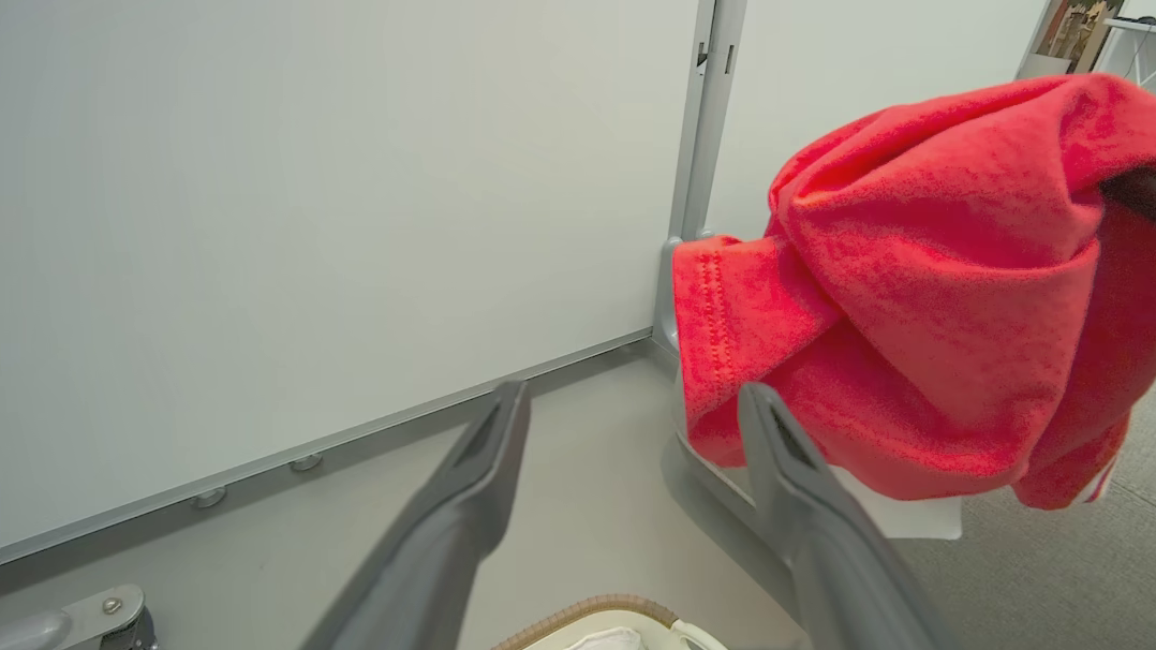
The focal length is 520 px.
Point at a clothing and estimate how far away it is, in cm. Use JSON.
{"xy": [950, 291], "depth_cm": 15.4}
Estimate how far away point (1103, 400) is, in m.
0.178
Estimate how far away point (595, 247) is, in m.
0.742
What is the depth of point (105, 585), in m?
0.538
